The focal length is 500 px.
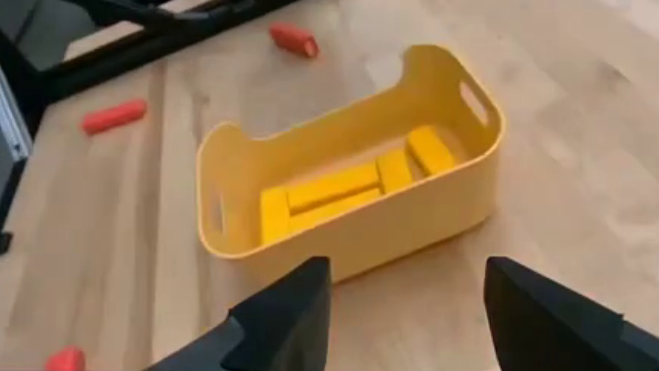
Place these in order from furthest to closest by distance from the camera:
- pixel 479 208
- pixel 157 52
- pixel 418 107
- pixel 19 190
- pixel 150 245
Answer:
pixel 157 52 > pixel 19 190 > pixel 150 245 > pixel 418 107 > pixel 479 208

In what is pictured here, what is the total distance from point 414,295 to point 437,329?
2.9cm

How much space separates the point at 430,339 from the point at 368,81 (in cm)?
28.3

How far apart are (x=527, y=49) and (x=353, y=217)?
0.277 m

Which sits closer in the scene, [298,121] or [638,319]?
[638,319]

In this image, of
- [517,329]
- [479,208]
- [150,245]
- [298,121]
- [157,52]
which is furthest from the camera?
[157,52]

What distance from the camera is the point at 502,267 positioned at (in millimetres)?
95

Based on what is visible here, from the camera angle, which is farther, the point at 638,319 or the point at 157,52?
the point at 157,52

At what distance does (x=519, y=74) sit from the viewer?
0.428 meters

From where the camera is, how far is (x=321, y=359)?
0.297ft

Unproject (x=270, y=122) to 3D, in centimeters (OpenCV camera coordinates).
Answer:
(-5.8, -6.3, 50.5)

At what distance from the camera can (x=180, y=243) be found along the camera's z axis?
16.96 inches

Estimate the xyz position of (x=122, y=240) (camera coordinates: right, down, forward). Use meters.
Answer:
(-0.187, 0.050, 0.461)

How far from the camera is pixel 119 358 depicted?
0.371 metres

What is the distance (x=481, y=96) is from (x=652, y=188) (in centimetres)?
13.0

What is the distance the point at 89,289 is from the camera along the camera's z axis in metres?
0.431

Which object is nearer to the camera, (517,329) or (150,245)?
(517,329)

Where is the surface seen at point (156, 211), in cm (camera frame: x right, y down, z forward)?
(-16.0, 2.4, 47.1)

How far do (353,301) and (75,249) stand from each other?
0.947 ft

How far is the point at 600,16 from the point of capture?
443 millimetres

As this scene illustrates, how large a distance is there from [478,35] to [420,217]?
0.269 meters

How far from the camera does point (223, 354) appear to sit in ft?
0.205

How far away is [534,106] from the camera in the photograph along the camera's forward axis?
0.396 metres
